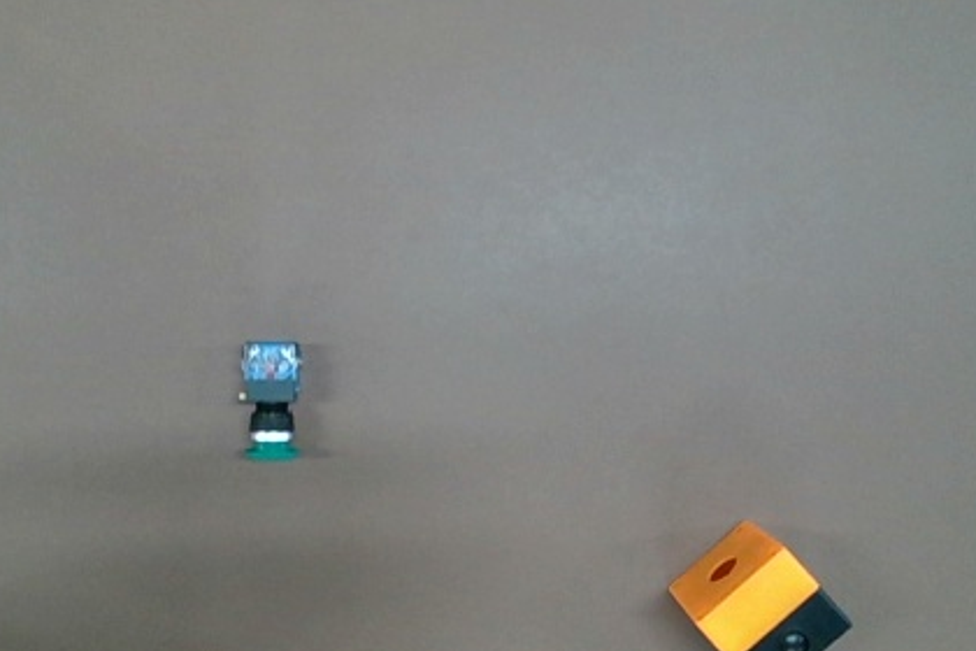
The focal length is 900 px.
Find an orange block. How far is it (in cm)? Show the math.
Position in the image: (747, 582)
Endpoints: (698, 627), (787, 549)
Size in the image = sqrt((787 - 698)**2 + (627 - 549)**2) = 118 px
True size ~ 7.2 cm
Depth = focal length * true size / size in the image = 900 * 7.2 / 118 = 54.9 cm
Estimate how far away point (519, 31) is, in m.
0.601
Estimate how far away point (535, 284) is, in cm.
61.0
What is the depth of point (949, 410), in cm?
60.8
